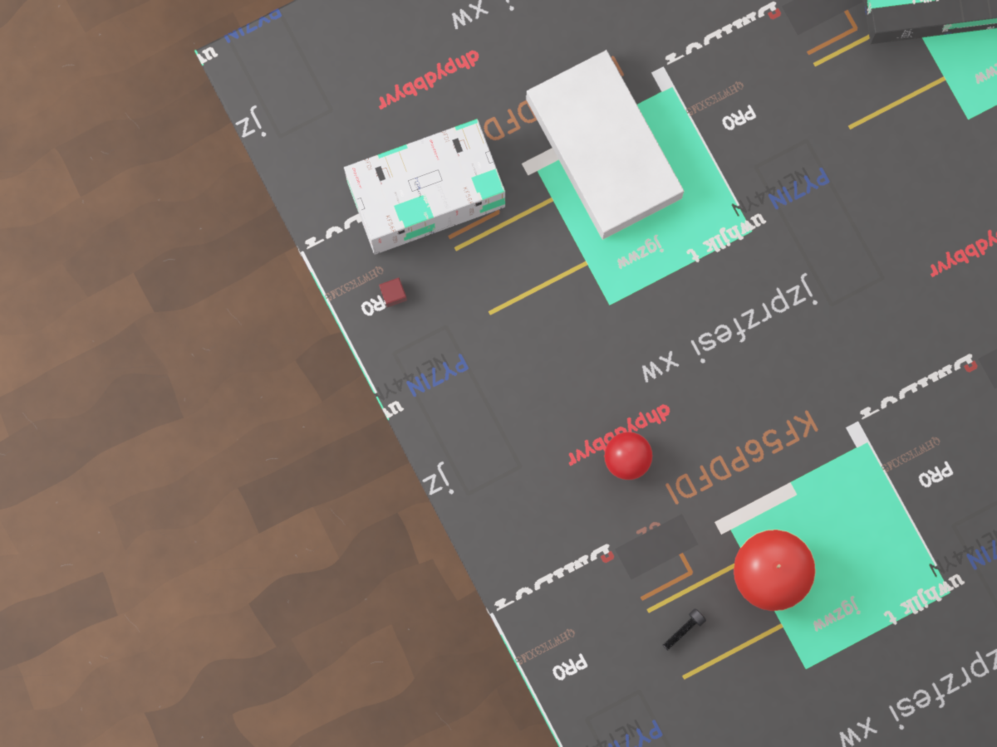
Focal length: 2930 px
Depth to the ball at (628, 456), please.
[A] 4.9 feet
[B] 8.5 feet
B
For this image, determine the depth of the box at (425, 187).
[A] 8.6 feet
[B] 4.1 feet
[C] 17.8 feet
A
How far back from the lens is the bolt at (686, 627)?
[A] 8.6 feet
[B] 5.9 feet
A
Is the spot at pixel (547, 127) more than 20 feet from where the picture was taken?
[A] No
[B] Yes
A
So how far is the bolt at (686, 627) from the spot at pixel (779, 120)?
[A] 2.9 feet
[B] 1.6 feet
B
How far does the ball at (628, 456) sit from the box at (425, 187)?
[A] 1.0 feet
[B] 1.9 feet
A
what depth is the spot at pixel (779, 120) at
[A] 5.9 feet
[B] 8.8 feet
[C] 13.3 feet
B
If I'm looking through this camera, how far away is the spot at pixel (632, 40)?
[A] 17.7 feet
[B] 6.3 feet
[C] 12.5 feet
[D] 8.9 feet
D
